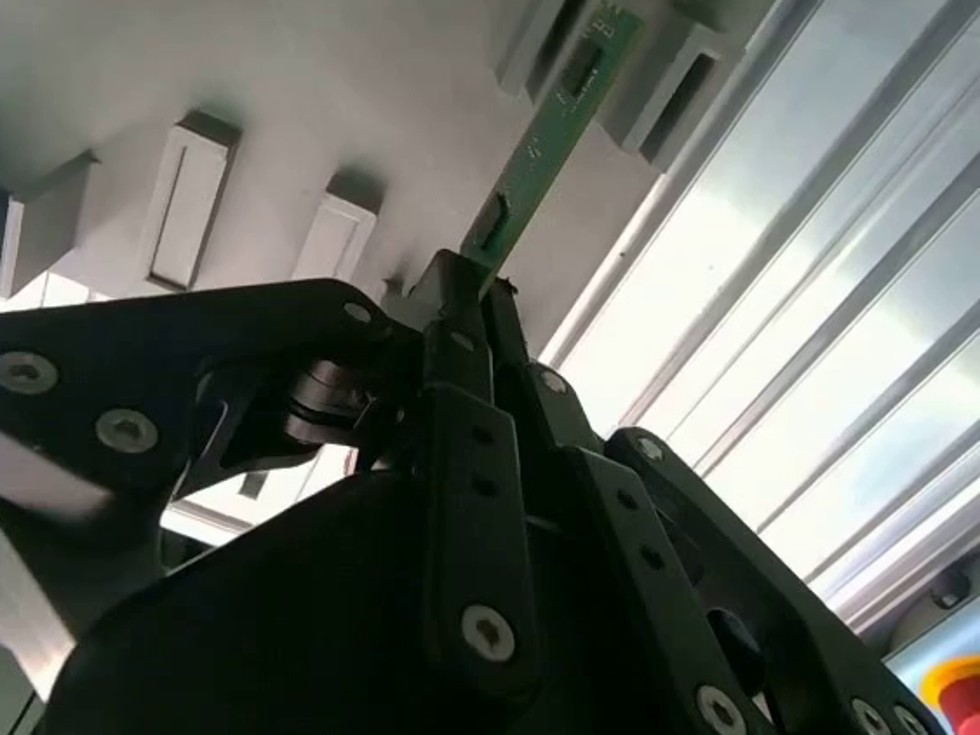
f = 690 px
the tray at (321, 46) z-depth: 0.193 m
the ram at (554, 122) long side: 0.062 m
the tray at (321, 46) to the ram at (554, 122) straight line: 0.077 m
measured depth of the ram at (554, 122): 0.155 m
